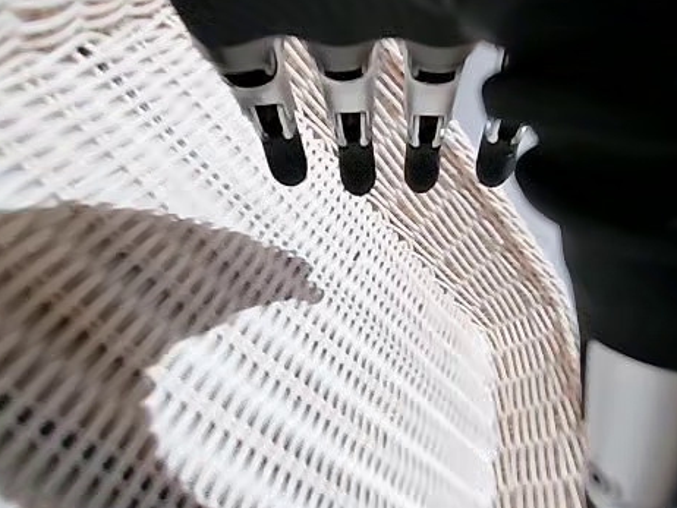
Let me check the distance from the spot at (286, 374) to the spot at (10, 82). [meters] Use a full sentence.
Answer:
The distance from the spot at (286, 374) to the spot at (10, 82) is 0.125 m.
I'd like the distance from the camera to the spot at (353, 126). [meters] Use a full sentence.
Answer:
In this image, the depth of the spot at (353, 126) is roughly 0.133 m.
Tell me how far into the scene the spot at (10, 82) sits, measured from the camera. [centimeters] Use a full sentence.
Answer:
The distance from the camera to the spot at (10, 82) is 15.1 cm.
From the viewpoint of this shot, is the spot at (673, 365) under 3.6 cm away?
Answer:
No.
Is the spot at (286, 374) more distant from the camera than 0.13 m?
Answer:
Yes.
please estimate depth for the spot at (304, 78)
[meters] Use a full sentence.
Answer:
The distance between the lens and the spot at (304, 78) is 0.262 m.
